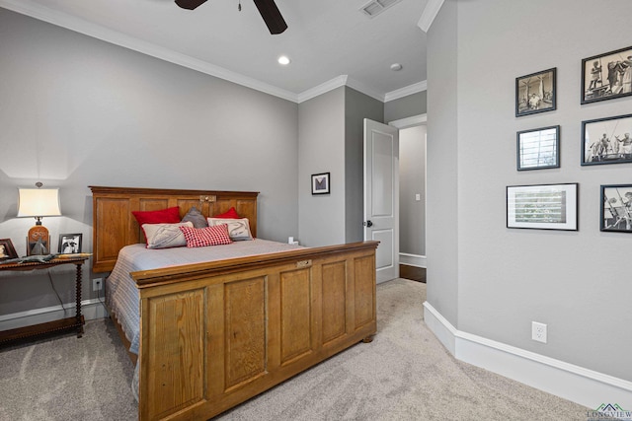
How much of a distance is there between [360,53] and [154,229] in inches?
119

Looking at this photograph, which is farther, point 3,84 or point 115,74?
point 115,74

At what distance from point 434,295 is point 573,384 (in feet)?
3.42

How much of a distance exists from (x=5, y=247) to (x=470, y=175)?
376cm

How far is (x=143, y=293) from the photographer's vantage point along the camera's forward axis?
1.24m

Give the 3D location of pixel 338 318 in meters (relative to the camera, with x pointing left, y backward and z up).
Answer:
(-0.17, -2.14, -0.83)

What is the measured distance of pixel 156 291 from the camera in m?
1.28

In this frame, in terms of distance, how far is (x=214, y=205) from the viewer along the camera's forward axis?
3629 mm

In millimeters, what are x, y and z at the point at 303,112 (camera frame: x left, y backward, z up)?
(201, -4539, 1593)

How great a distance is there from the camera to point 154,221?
2.99m

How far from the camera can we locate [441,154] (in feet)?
7.86

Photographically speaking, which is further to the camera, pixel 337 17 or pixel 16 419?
pixel 337 17

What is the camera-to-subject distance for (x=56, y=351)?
220cm

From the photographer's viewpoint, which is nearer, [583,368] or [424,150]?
[583,368]

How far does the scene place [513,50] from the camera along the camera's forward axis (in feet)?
6.09

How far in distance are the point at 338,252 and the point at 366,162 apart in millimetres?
2031

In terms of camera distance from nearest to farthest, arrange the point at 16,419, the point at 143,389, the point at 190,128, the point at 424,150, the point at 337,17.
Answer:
the point at 143,389
the point at 16,419
the point at 337,17
the point at 190,128
the point at 424,150

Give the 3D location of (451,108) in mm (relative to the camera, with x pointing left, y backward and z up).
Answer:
(-1077, -2209, 807)

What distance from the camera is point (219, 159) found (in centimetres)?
373

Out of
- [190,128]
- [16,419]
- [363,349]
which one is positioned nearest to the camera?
[16,419]

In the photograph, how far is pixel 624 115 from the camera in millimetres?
1494

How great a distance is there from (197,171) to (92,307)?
1.82 metres

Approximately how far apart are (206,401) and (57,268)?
7.65 ft
